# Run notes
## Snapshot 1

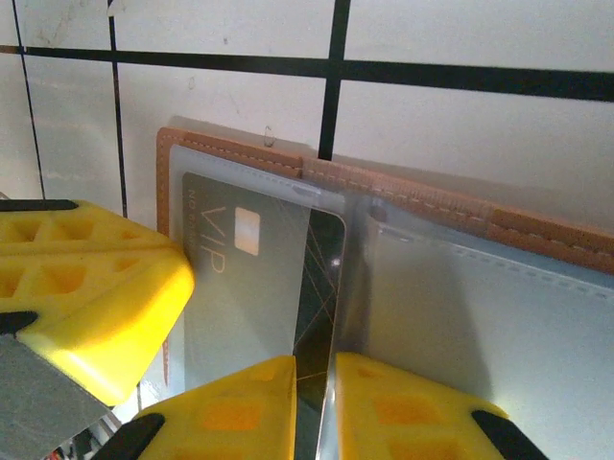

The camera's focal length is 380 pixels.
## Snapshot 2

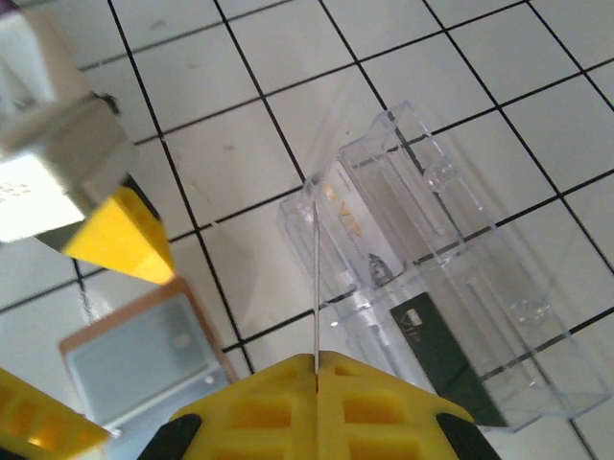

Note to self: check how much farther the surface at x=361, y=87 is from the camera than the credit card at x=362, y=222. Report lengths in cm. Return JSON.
{"estimate_cm": 10.1}
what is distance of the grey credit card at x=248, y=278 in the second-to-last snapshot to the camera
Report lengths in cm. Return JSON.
{"estimate_cm": 10.3}
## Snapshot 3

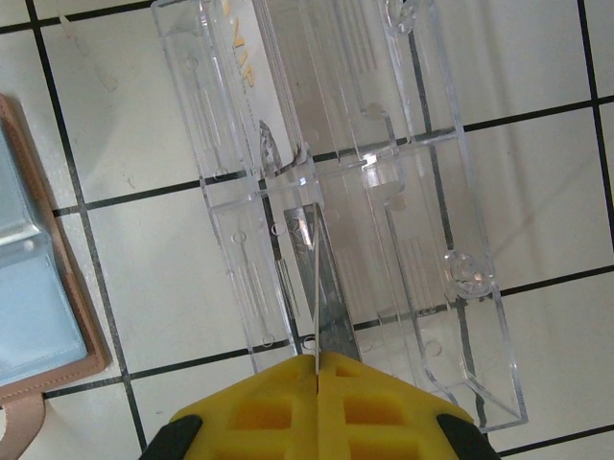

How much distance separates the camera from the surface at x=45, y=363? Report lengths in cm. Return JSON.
{"estimate_cm": 20.4}
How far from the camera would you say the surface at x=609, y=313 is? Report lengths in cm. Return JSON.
{"estimate_cm": 22.9}
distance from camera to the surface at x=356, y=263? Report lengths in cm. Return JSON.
{"estimate_cm": 21.8}
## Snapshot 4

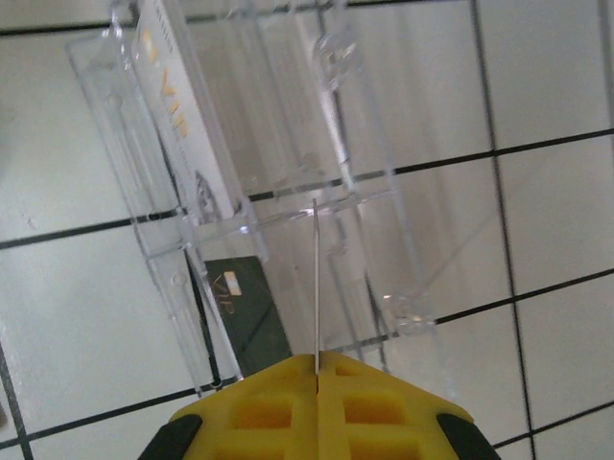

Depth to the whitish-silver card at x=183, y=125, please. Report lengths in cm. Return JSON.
{"estimate_cm": 14.3}
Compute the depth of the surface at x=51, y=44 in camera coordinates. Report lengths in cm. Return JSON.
{"estimate_cm": 18.5}
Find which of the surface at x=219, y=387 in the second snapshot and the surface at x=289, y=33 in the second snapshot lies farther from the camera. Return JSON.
{"estimate": "surface at x=289, y=33 in the second snapshot"}
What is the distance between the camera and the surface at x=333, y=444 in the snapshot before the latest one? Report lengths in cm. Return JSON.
{"estimate_cm": 5.5}
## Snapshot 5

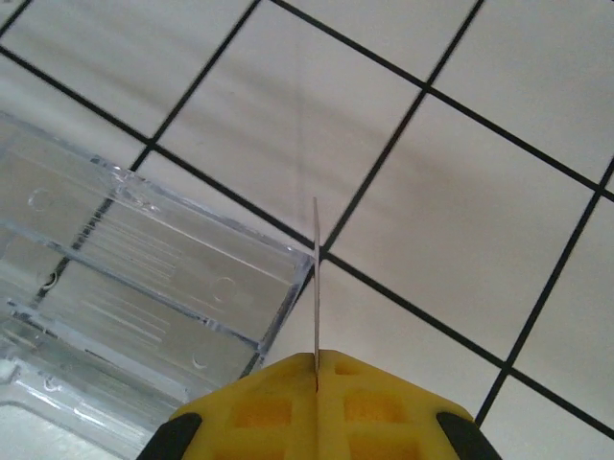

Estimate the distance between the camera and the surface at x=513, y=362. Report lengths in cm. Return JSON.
{"estimate_cm": 17.3}
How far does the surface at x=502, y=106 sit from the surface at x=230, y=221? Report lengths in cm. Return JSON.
{"estimate_cm": 14.8}
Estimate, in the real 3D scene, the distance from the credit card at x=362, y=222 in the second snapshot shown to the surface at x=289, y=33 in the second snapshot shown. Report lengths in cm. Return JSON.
{"estimate_cm": 23.4}
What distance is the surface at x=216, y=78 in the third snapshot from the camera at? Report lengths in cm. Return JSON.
{"estimate_cm": 20.6}
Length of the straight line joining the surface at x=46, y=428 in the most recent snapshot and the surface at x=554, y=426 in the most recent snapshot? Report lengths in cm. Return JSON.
{"estimate_cm": 22.7}
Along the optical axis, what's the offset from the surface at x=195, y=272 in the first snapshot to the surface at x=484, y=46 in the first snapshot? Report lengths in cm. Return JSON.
{"estimate_cm": -5.7}
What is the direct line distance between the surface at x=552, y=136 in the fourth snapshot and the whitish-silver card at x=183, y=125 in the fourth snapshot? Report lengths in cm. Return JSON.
{"estimate_cm": 24.0}
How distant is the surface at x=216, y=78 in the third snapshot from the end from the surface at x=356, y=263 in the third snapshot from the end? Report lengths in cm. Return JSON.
{"estimate_cm": 12.9}
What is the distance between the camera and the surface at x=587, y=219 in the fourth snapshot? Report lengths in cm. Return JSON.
{"estimate_cm": 26.5}
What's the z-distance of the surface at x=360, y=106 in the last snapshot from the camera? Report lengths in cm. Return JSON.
{"estimate_cm": 19.0}
